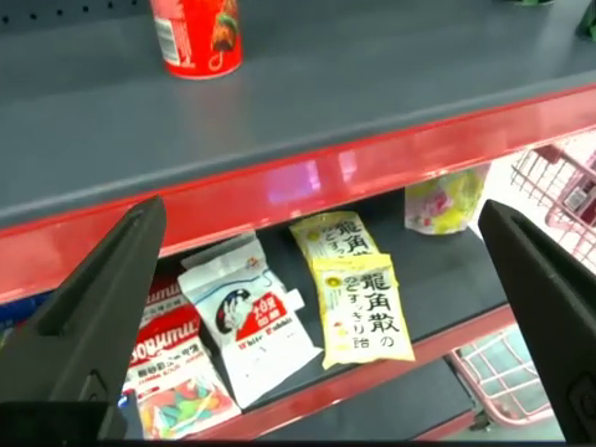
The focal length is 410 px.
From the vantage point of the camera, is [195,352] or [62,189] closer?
[62,189]

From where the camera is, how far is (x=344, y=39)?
388 millimetres

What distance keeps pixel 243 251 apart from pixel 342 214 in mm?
215

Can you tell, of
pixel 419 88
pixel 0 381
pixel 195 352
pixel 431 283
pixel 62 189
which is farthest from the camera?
pixel 431 283

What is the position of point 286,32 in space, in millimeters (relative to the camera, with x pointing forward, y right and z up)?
(401, -11, 187)

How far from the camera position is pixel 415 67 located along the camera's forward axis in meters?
0.340

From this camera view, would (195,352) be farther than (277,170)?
Yes

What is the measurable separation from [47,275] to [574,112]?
399mm

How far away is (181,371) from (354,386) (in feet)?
0.811

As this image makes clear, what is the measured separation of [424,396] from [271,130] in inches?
33.73

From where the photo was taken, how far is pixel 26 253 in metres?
0.226

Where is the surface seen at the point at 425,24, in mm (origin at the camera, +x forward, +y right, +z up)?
(417, 130, 203)

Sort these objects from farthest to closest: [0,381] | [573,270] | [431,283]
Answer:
[431,283] → [573,270] → [0,381]

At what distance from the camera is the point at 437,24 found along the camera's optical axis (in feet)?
1.366

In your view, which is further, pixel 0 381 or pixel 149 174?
pixel 149 174

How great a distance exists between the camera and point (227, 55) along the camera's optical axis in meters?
0.331

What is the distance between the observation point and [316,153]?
0.266m

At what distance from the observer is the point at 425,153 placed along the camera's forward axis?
0.290 meters

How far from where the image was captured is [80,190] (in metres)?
0.235

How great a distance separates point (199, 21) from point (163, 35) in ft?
0.123

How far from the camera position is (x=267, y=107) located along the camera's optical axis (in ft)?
0.977

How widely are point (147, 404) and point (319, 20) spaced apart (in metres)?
0.509

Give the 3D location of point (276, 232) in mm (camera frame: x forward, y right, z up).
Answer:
(753, -39, -18)
